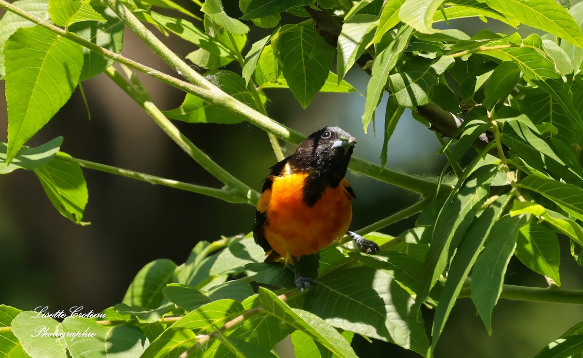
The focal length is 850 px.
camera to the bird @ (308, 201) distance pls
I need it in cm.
Maybe 68.9 cm.
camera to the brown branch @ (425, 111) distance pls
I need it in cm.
Maybe 54.2 cm.
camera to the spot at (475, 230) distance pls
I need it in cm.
Maybe 45.4 cm.
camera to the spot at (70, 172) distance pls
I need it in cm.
Maybe 65.8 cm.
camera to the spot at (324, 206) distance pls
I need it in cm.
Maybe 68.4 cm.
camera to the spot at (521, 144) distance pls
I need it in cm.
Maybe 48.0 cm.
